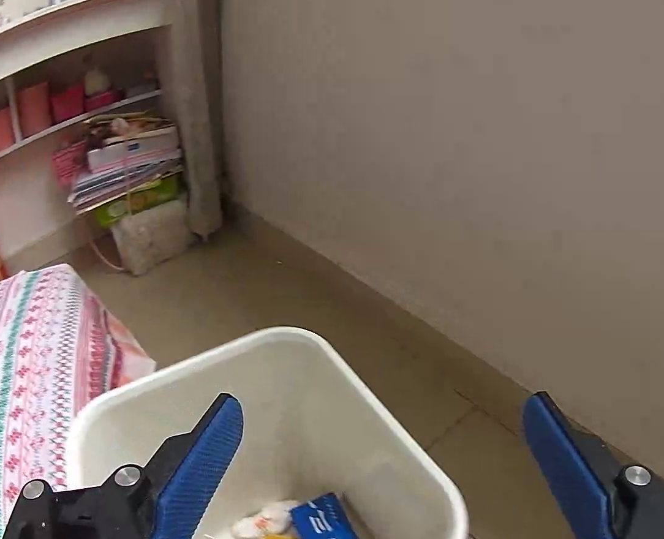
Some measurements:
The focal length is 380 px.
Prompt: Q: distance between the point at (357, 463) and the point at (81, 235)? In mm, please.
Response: 1273 mm

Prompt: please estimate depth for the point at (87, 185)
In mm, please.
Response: 788 mm

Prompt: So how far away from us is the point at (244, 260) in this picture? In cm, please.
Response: 94.6 cm

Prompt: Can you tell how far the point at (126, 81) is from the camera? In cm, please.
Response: 90.9 cm

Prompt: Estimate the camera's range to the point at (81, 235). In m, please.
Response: 1.116 m

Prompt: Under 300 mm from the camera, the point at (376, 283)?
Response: no

